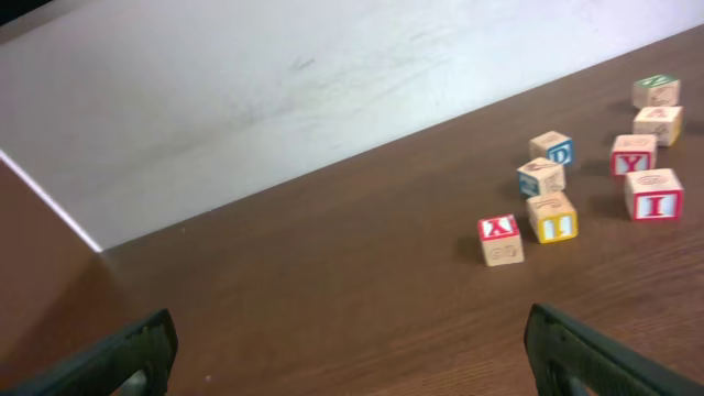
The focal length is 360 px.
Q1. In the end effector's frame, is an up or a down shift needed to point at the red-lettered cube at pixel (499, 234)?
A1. down

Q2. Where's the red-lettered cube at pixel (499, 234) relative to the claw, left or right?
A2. right

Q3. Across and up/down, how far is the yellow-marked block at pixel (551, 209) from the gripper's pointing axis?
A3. right: 170 mm and down: 69 mm

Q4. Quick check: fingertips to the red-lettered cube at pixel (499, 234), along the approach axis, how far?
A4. around 187 mm

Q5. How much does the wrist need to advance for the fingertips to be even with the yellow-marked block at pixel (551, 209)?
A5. around 198 mm

